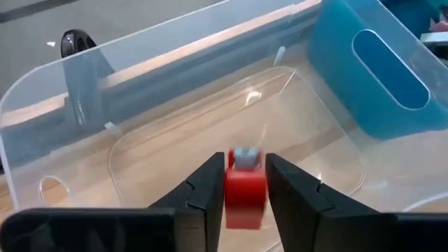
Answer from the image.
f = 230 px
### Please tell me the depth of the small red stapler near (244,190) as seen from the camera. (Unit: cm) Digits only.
8.8

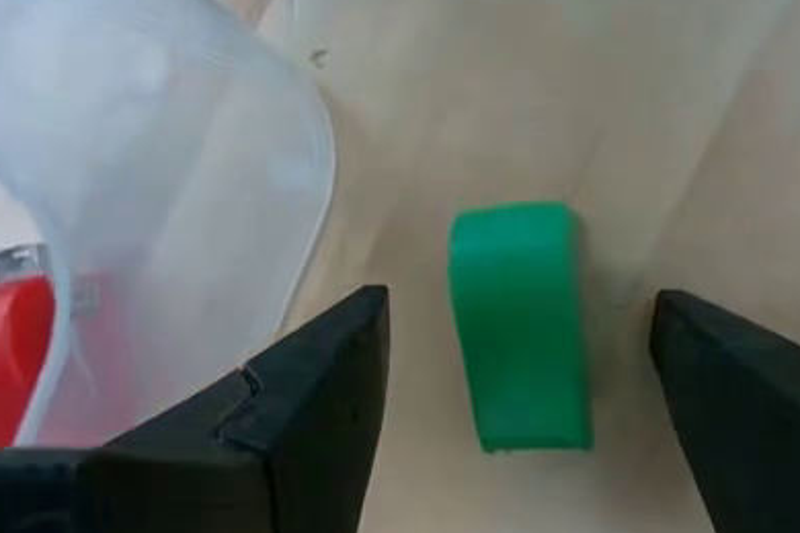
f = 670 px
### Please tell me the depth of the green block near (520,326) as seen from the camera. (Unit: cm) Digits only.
8.9

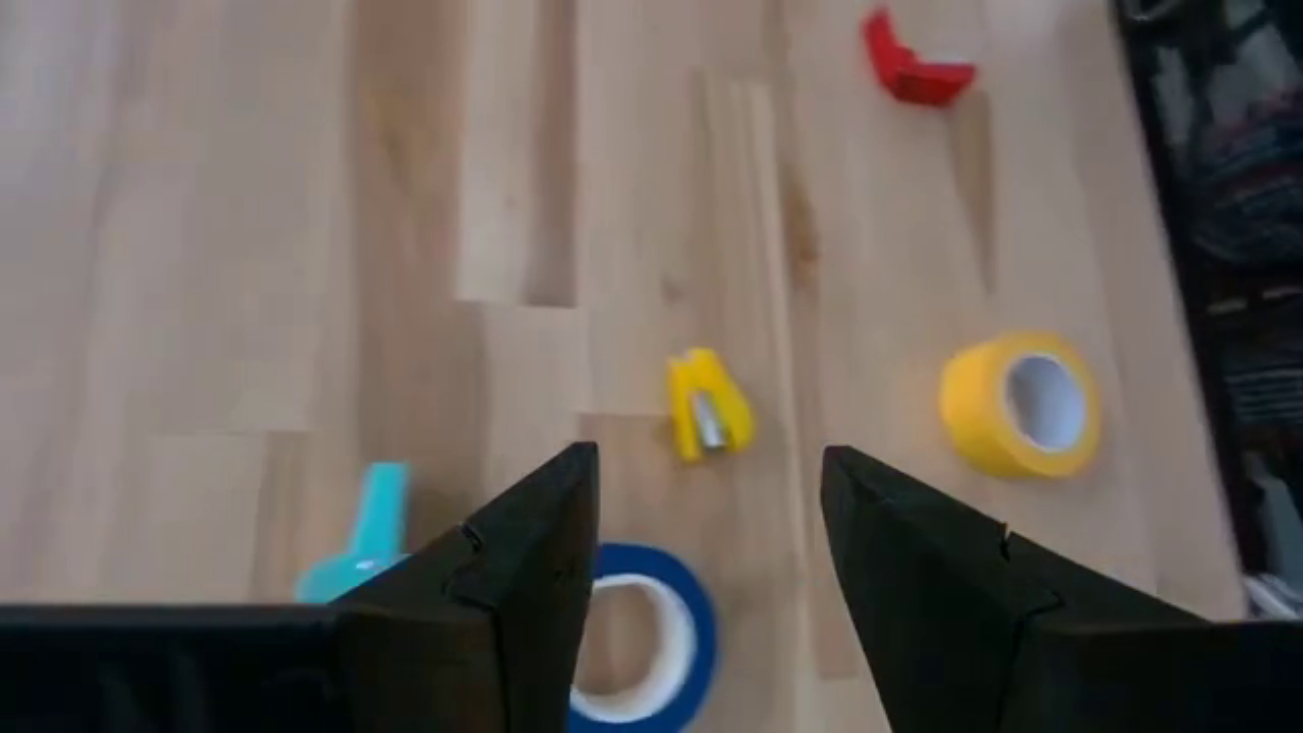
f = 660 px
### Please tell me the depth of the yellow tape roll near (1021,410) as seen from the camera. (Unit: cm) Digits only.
28.8

